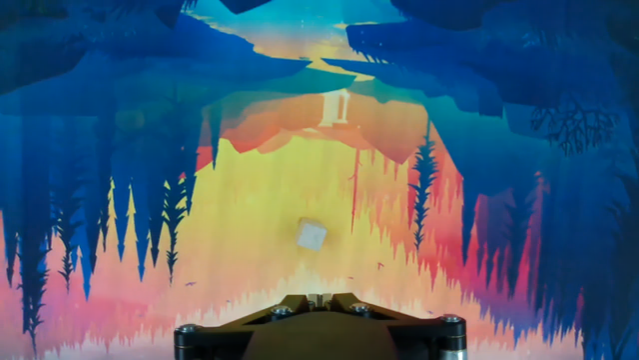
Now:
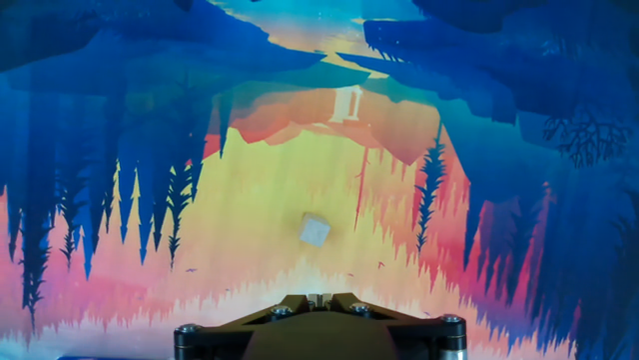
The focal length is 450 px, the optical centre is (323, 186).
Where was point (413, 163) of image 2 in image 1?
[405, 162]
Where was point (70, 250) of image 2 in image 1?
[68, 271]
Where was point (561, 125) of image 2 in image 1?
[548, 115]
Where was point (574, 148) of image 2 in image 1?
[563, 136]
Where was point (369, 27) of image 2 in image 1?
[352, 31]
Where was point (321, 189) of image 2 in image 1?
[316, 193]
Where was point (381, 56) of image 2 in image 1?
[366, 59]
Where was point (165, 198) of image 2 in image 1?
[160, 213]
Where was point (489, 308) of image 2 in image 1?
[492, 302]
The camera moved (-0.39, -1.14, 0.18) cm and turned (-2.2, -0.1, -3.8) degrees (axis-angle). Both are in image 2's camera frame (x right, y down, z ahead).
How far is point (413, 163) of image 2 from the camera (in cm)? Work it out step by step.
In image 1: (405, 162)
Lens distortion: small
With the camera's turn undone = (405, 162) rotated by (2.2, 0.1, 3.8) degrees = (408, 150)
Disparity in y = 150 - 163 = -13 px
Pixels from centre = 150 - 186 = -36 px
Depth = (focal length · move down - pixels from centre · move ahead) / disparity = (450 · (-1.14) - (-36) · 0.18) / (-13) = (-513 - (-6.48)) / (-13) = -506.52 / (-13) = 39.0 cm
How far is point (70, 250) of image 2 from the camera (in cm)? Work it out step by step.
In image 1: (68, 271)
Lens distortion: small
With the camera's turn undone = (68, 271) rotated by (2.2, 0.1, 3.8) degrees = (66, 236)
Disparity in y = 236 - 250 = -14 px
Pixels from centre = 236 - 186 = 50 px
Depth = (focal length · move down - pixels from centre · move ahead) / disparity = (450 · (-1.14) - 50 · 0.18) / (-14) = (-513 - 9) / (-14) = -522 / (-14) = 37.3 cm
